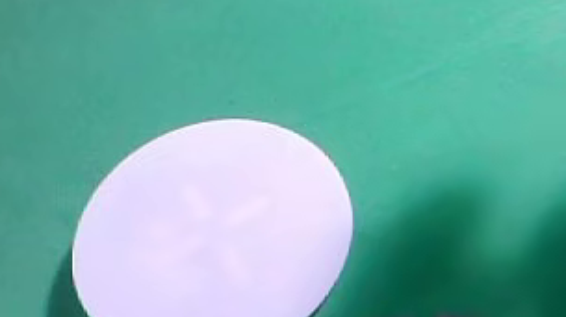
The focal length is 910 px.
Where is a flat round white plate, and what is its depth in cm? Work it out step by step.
Position in the image: (214, 240)
Edges: (75, 241), (349, 241)
Apparent size = 349 - 75 = 274 px
Actual size ≈ 11.8 cm
Distance = focal length * actual size / apparent size = 910 * 11.8 / 274 = 39.2 cm
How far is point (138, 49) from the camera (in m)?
0.470
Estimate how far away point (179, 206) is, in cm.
39.6
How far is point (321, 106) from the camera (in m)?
0.425
